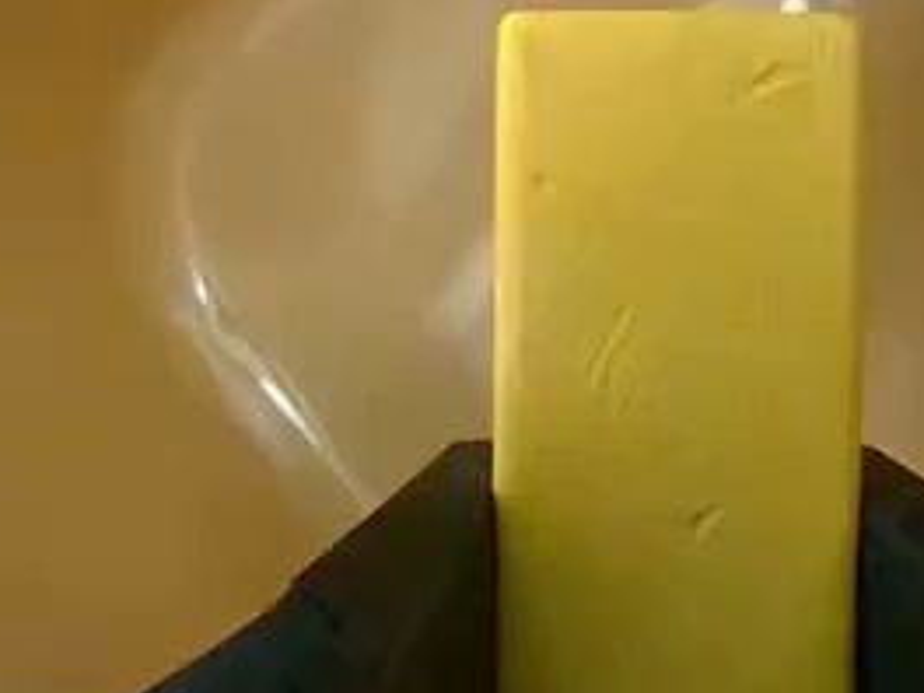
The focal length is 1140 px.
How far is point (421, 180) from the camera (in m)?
0.195
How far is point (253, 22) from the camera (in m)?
0.193
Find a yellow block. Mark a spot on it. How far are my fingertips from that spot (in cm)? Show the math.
Where the fingertips would meet: pixel (671, 499), depth ≈ 11.0 cm
Yellow block: pixel (677, 376), depth ≈ 8.7 cm
Forward = object depth - fingertip depth = 8.7 - 11.0 = -2.3 cm
Right of the fingertips ≈ -0.2 cm
Down from the fingertips ≈ -1.3 cm
Total distance = √(forward² + right² + down²) = √((-2.3)² + (-0.2)² + (-1.3)²) = 2.6 cm
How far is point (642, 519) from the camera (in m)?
0.087
